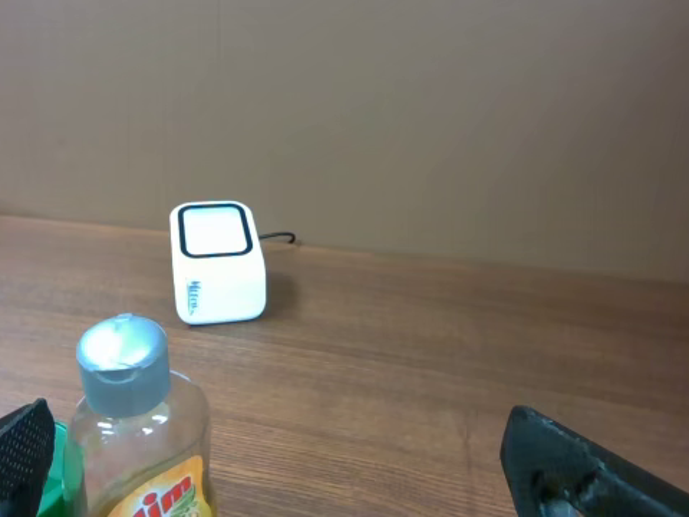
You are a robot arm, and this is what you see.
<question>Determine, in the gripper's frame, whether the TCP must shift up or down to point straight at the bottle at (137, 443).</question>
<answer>Down.</answer>
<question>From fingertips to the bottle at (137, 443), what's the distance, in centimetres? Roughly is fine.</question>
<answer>About 10 cm.</answer>
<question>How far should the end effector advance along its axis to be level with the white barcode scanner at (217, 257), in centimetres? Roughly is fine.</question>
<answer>Approx. 35 cm.</answer>
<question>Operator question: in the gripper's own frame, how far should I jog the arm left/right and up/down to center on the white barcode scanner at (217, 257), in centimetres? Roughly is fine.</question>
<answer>6 cm left; 12 cm down.</answer>
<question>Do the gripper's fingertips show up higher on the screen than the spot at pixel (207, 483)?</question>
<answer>Yes.</answer>
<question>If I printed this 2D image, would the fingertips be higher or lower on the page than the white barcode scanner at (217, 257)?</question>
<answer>Lower.</answer>
